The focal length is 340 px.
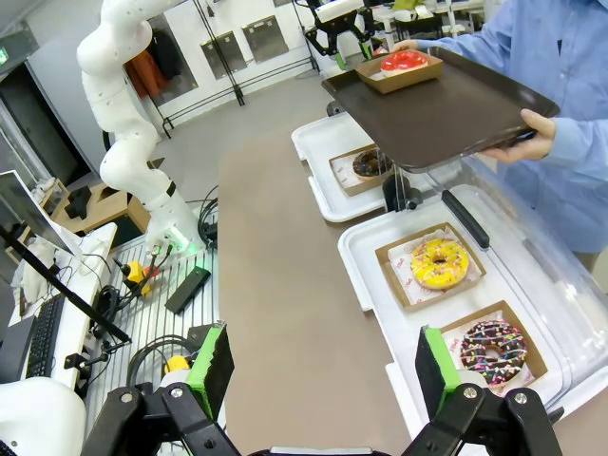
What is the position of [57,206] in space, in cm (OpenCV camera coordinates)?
(-237.5, -28.4, 271.1)

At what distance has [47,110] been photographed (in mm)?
3614

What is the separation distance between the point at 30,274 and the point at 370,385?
1.275 meters

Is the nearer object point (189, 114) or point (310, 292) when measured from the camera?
point (310, 292)

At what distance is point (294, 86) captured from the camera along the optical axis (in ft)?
12.343

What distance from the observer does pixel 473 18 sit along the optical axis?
273.9cm

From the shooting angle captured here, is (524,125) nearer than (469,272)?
Yes

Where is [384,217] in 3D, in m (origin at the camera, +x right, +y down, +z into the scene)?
(0.148, -0.036, 0.633)

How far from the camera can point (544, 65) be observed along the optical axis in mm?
438

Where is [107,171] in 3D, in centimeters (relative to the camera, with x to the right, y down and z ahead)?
(-52.4, -17.2, 80.6)

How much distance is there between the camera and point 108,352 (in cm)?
75.2

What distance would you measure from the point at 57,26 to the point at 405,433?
455.7cm

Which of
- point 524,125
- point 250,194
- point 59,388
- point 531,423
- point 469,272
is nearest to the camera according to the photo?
point 531,423

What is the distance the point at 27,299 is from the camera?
1.022 meters

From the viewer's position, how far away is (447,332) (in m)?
0.448

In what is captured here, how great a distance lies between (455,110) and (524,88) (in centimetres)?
12.6

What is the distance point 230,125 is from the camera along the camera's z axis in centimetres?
350.2

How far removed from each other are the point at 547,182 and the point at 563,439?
43.6 cm

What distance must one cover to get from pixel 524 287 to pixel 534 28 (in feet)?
1.490

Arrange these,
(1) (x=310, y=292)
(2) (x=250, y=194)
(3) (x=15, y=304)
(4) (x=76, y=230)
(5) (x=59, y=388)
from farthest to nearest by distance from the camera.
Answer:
(4) (x=76, y=230), (3) (x=15, y=304), (2) (x=250, y=194), (1) (x=310, y=292), (5) (x=59, y=388)

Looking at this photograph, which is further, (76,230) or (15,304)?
(76,230)

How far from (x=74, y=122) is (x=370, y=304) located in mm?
4387

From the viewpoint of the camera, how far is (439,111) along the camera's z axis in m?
0.500
